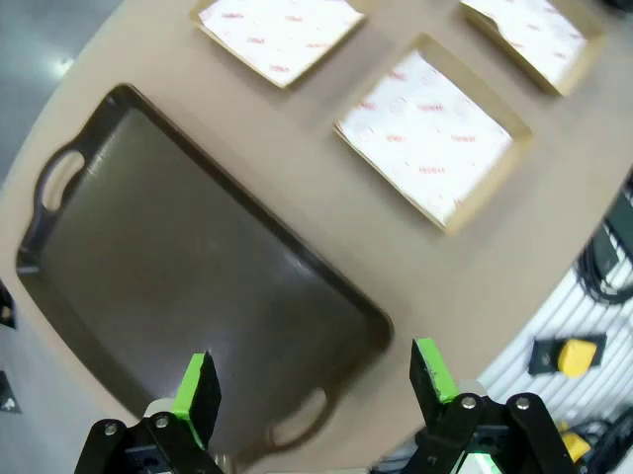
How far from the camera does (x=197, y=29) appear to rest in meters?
0.329

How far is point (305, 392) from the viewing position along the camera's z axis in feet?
1.121

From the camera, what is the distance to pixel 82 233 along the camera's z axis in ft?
1.155

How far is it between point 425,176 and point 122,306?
13.63 inches

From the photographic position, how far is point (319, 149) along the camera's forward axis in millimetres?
327

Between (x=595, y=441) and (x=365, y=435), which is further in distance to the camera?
(x=595, y=441)

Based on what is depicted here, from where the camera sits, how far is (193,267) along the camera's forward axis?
341 millimetres

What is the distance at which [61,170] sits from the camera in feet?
1.116

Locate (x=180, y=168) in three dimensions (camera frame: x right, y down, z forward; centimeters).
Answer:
(-13.6, -7.3, 33.5)

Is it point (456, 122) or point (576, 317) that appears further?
point (576, 317)

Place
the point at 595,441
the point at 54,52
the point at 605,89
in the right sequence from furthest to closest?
the point at 54,52
the point at 595,441
the point at 605,89

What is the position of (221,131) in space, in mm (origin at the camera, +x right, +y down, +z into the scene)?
(-94, -108, 333)

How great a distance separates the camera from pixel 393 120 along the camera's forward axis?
0.318 m

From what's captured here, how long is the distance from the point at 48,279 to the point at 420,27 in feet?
1.713

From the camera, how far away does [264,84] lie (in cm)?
32.7

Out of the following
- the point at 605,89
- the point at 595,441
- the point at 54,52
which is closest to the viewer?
the point at 605,89

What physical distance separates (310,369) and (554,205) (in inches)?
11.86

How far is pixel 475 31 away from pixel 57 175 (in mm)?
495

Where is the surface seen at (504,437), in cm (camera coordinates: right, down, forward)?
(5.6, 5.8, 8.4)

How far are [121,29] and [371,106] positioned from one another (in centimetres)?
32.1

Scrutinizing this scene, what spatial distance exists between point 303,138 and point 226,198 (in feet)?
0.302

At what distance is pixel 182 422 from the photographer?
0.091 meters
